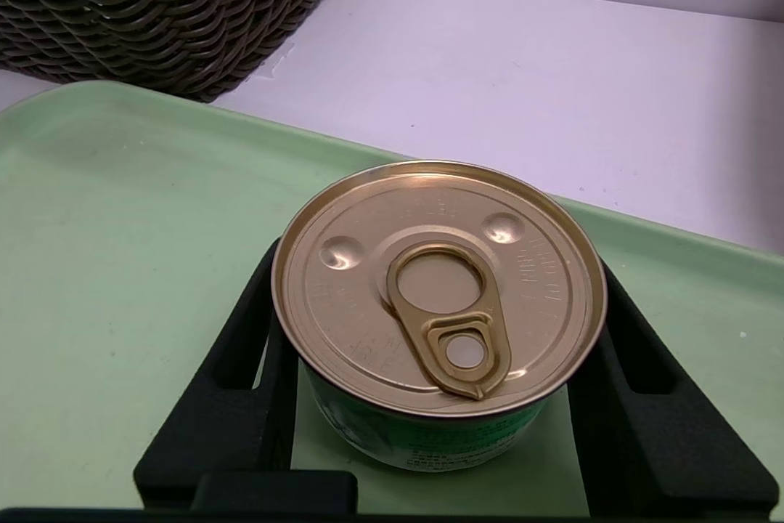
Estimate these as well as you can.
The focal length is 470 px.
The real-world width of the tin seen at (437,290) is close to 66 mm.
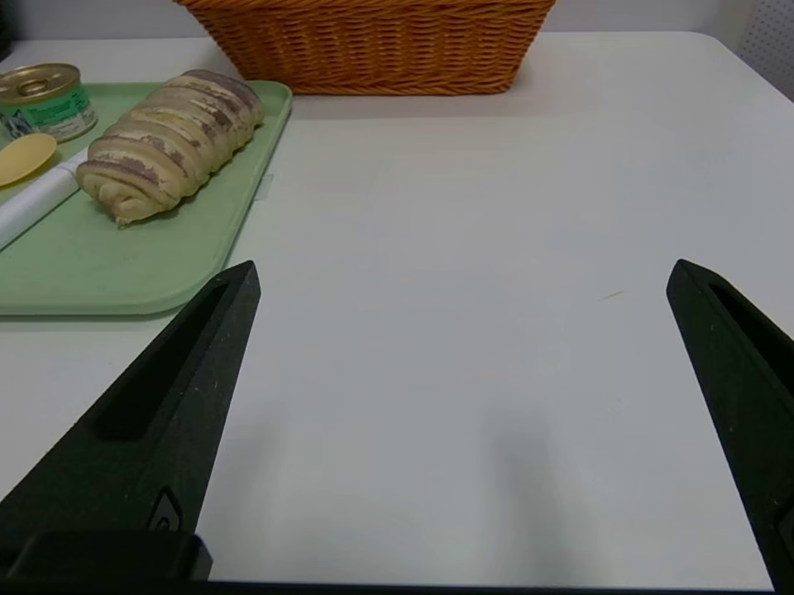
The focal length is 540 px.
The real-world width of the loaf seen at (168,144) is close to 66 mm.
